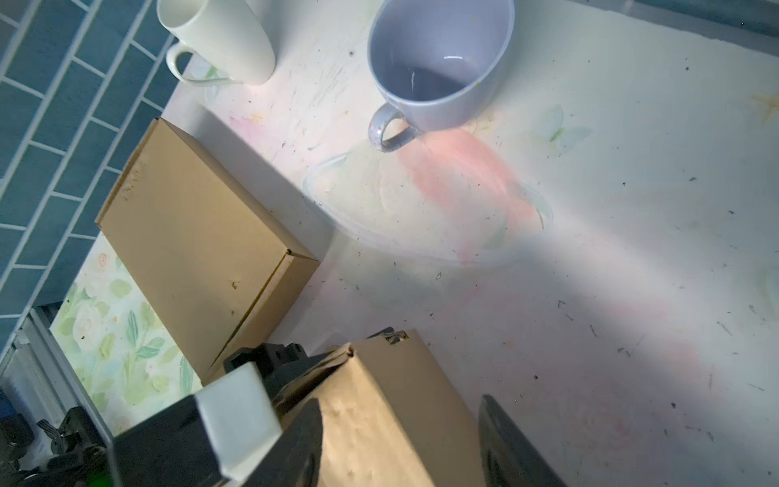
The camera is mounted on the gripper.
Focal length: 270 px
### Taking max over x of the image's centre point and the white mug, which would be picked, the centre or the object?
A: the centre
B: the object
A

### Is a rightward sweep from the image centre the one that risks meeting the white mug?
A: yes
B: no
B

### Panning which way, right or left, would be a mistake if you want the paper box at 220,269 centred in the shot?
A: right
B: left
A

